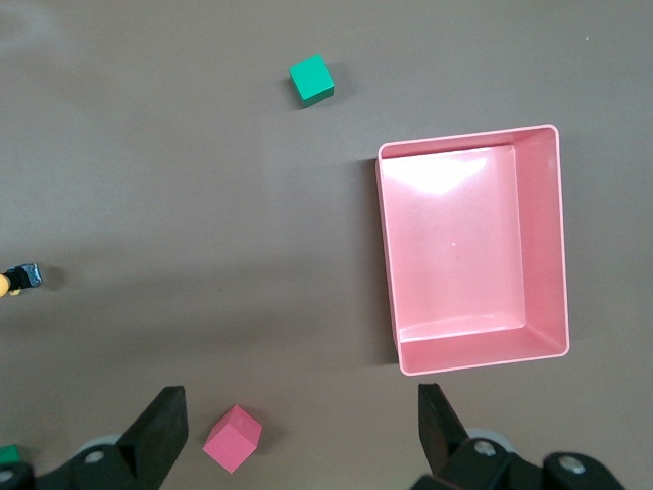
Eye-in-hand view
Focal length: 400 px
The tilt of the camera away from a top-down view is 7°.
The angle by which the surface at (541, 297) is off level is 81°.
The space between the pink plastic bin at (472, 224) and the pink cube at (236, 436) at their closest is 25.2 cm.
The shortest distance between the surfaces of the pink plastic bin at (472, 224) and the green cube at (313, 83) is 10.8 cm.
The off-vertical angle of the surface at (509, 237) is 90°.
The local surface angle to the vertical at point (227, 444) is 89°.
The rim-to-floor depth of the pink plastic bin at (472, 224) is 8.7 cm.
